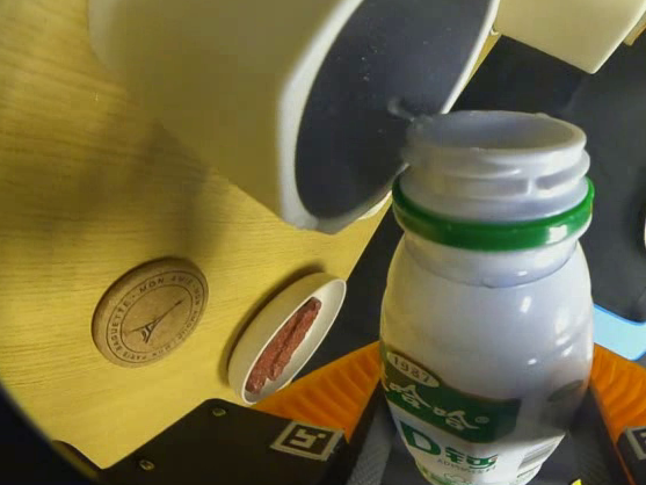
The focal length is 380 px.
Is the bottle near (485, 315) more than 0.04 m from where the picture was taken? Yes or no?
Yes
checking depth order, the spot at pixel (507, 216) or the spot at pixel (611, 212) nearer the camera?
The spot at pixel (507, 216)
Could you tell me how far apart the bottle near (485, 315) and the spot at pixel (437, 178) really are in m?
About 0.035 m
Give me the range from the camera to the spot at pixel (444, 223). [m]
About 0.071 m
The spot at pixel (507, 216) from the spot at pixel (611, 212), distance in m?
About 0.746 m
distance camera the spot at pixel (488, 253)
[m]
About 0.068 m
Give me the depth of the spot at pixel (505, 240). [m]
About 0.065 m
